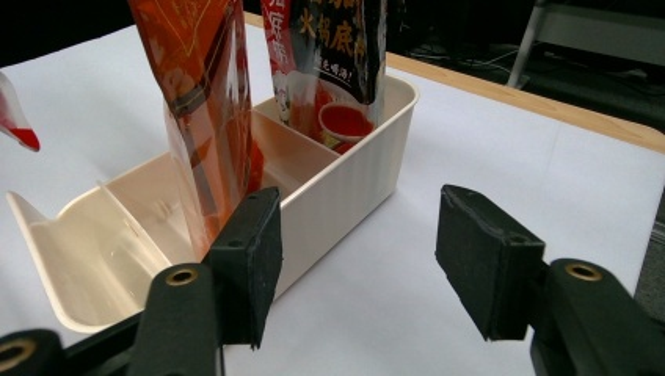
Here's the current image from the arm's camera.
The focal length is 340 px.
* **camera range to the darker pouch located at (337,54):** 8.2 inches
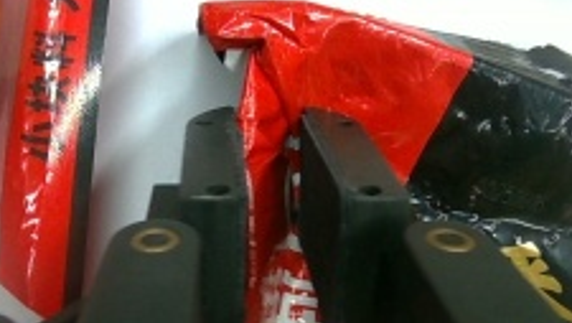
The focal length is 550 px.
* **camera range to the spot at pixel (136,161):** 4.4 inches
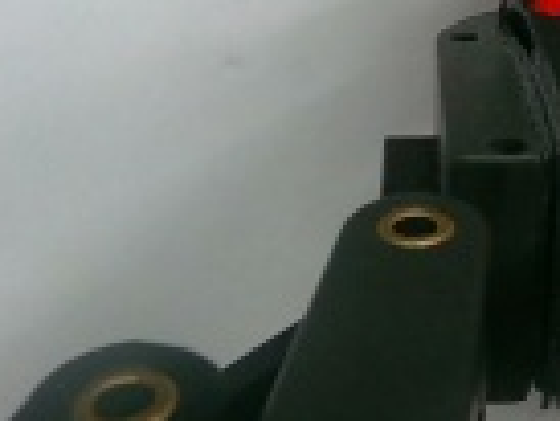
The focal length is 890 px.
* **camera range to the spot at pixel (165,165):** 5.1 inches
